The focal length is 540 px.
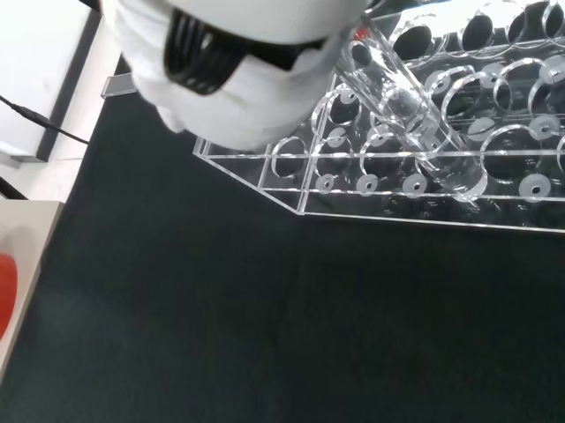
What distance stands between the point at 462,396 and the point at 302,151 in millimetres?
126

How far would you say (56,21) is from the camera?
79.22 inches

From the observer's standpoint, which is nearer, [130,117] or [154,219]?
[154,219]

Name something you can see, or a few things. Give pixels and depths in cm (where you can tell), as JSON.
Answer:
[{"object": "rack", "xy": [353, 189], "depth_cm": 25.1}, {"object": "clear test tube", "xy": [412, 121]}]

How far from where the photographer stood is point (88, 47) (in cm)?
212.7

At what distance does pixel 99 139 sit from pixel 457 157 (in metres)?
0.304

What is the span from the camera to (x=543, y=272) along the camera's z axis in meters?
0.193

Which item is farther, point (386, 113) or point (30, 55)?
point (30, 55)

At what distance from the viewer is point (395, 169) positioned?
9.45 inches

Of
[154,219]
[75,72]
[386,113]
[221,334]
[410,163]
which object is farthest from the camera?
[75,72]

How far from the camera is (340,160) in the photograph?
25.9 cm

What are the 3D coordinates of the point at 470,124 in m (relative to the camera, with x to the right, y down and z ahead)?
(0.077, -0.037, 0.225)

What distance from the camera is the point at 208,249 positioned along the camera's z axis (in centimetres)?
30.2

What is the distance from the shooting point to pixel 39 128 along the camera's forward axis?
1.998 metres

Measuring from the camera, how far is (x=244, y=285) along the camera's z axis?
0.277 metres

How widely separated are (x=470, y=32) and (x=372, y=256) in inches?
4.28

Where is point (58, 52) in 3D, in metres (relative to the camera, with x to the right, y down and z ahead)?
(-0.844, -0.598, 2.030)
